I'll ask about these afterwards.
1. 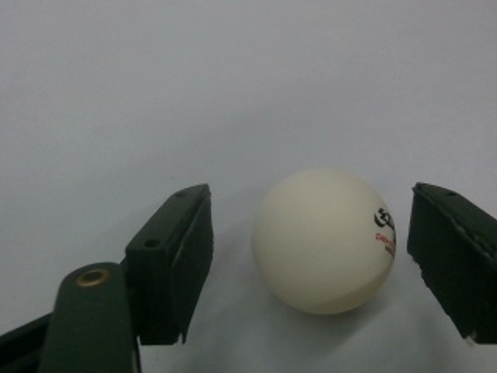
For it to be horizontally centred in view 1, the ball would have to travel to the left.
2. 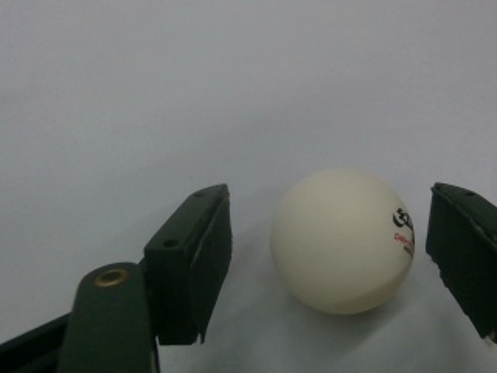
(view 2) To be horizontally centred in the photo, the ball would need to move left.
